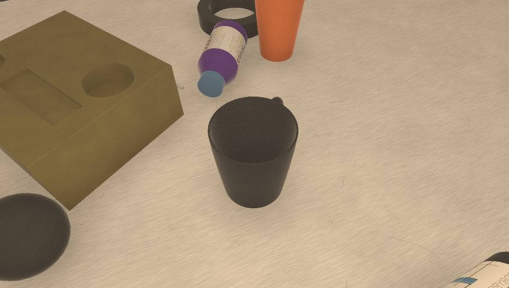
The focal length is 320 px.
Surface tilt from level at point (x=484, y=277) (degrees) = 52
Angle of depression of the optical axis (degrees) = 52
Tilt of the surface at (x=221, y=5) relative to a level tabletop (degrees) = 90
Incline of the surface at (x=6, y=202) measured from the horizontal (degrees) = 23
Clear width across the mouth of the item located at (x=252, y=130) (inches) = 2.7
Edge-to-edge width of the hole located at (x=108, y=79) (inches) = 2.0
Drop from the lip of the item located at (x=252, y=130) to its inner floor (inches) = 3.1
